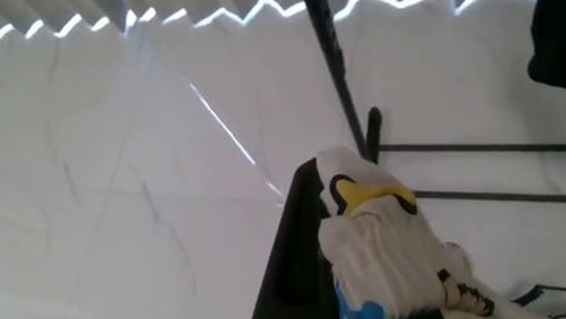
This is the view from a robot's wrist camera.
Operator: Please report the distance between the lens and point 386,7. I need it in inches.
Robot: Point 386,7 sits about 58 inches away.
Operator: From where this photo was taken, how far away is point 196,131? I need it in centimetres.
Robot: Its depth is about 148 centimetres.
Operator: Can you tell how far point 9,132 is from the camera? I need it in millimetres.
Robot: I'd say 1738 millimetres.
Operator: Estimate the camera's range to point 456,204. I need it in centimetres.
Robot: The depth is 114 centimetres.
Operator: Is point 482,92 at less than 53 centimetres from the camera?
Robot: no
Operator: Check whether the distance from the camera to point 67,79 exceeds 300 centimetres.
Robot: no
